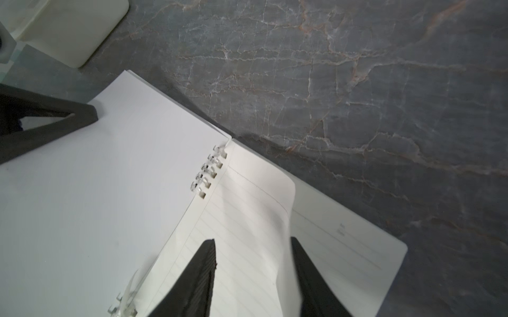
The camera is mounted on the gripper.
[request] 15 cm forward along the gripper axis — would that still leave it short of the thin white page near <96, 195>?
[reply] Nope
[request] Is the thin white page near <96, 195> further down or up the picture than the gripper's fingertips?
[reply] Up
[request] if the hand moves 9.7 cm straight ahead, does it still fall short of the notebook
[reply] Nope
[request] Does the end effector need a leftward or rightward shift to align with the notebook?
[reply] left
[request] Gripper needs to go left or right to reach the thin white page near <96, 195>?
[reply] left
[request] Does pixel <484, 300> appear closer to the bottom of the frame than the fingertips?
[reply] Yep
